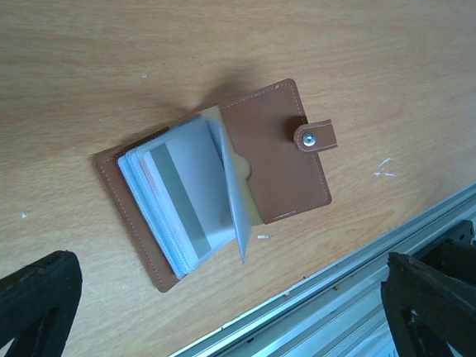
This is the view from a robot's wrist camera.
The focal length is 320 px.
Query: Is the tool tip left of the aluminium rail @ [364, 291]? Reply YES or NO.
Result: YES.
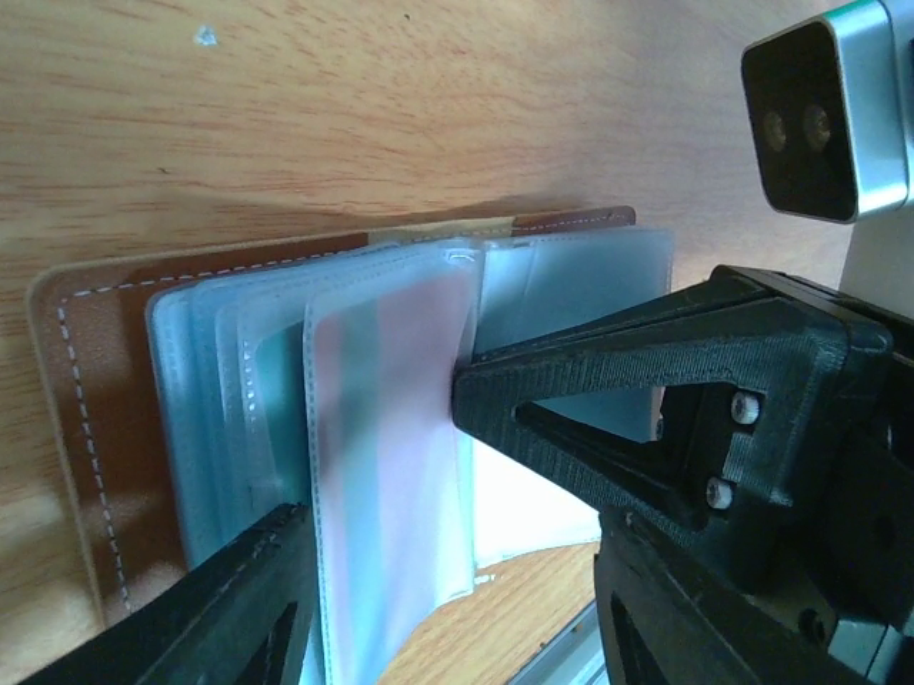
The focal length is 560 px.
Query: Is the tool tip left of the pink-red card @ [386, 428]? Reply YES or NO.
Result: NO.
